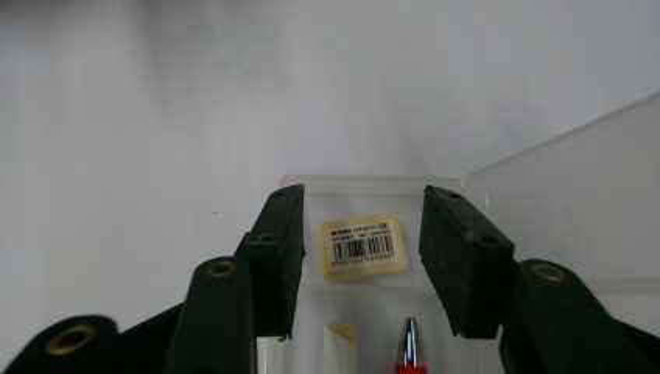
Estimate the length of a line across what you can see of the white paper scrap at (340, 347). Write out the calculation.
Physical size ~ 1.2 cm
Edges: (322, 347), (357, 347)
Size in pixels = 357 - 322 = 35 px
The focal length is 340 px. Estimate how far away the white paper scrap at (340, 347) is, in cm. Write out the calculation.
Distance from the camera = focal length * physical size / size in pixels = 340 * 1.2 / 35 = 11.7 cm
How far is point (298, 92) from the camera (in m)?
0.171
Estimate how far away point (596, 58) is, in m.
0.169
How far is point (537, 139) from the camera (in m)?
0.156
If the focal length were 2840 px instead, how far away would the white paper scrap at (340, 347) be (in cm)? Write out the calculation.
Distance from the camera = focal length * physical size / size in pixels = 2840 * 1.2 / 35 = 97.4 cm
